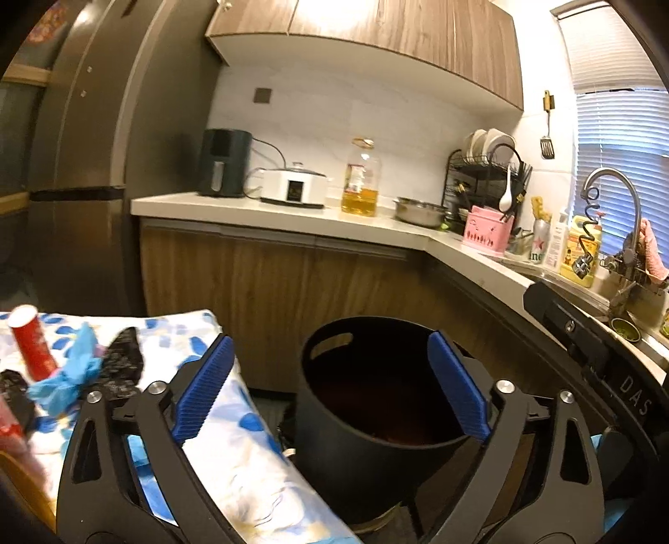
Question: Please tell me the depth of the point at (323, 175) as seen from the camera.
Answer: 97.9 centimetres.

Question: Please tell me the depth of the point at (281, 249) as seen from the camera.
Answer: 74.8 centimetres.

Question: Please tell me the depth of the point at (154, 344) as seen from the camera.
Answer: 31.1 centimetres.

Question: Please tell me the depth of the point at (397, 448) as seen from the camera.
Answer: 15.0 centimetres.

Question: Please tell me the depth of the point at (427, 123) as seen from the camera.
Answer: 116.1 centimetres.

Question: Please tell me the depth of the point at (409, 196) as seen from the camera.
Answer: 128.4 centimetres.

